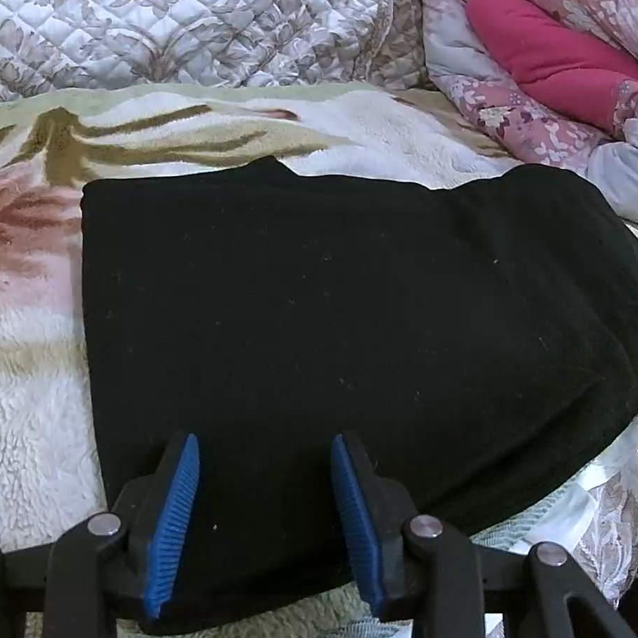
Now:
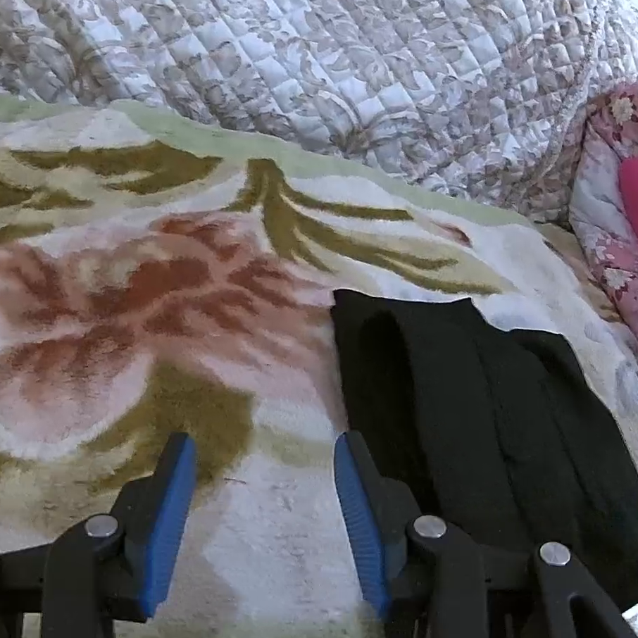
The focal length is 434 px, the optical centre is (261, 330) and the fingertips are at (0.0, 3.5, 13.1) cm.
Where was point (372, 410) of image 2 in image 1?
[115, 288]
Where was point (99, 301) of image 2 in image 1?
out of view
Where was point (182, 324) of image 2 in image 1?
out of view
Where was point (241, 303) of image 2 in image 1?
out of view
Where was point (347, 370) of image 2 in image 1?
[80, 259]
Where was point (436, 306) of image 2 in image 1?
[218, 174]
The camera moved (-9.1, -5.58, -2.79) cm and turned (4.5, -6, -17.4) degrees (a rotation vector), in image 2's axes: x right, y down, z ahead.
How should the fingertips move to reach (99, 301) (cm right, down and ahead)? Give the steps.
Match in image 1: out of view, so can't triangulate
Estimated depth ≈ 22.6 cm
Right of the camera ≈ -8.9 cm
Down from the camera ≈ -1.6 cm
From the fingertips = (right, down, depth) - fingertips = (-8.9, -1.6, 22.6) - (0.0, 3.5, 13.1) = (-8.9, -5.1, 9.5) cm
Is that point where the fingertips would close? no
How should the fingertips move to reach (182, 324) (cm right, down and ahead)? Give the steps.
Match in image 1: out of view, so can't triangulate
Estimated depth ≈ 21.5 cm
Right of the camera = (x - centre x) · depth / focal length = (182 - 261) · 21.5 / 434 = -3.9 cm
Down from the camera = (y - centre y) · depth / focal length = (324 - 330) · 21.5 / 434 = -0.3 cm
From the fingertips = (right, down, depth) - fingertips = (-3.9, -0.3, 21.5) - (0.0, 3.5, 13.1) = (-3.9, -3.8, 8.4) cm
Is that point where the fingertips would close? no
